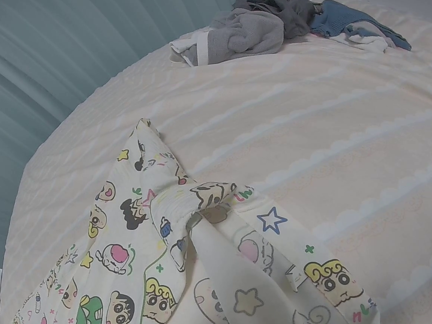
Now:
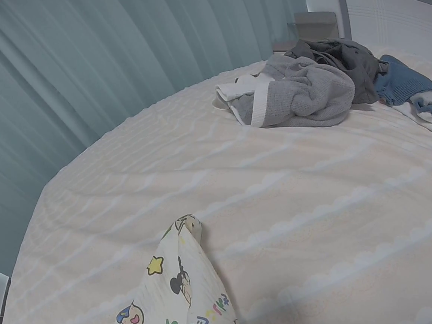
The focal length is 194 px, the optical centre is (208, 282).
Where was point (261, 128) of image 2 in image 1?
[206, 65]
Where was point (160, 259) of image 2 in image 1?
[126, 151]
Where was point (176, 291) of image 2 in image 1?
[139, 169]
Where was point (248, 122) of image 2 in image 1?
[196, 64]
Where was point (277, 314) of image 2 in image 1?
[214, 163]
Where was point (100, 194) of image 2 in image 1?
[80, 145]
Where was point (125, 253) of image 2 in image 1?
[103, 170]
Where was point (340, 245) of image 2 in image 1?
[261, 117]
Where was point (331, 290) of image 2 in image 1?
[254, 141]
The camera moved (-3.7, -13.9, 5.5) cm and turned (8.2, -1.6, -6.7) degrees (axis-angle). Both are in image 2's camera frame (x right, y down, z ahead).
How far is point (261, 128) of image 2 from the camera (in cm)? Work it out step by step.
Match in image 1: (206, 65)
Lens distortion: too large to triangulate
Depth by eye ≈ 27.9 cm
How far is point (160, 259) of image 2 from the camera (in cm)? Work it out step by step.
Match in image 1: (126, 151)
Lens distortion: too large to triangulate
Depth by eye ≈ 20.4 cm
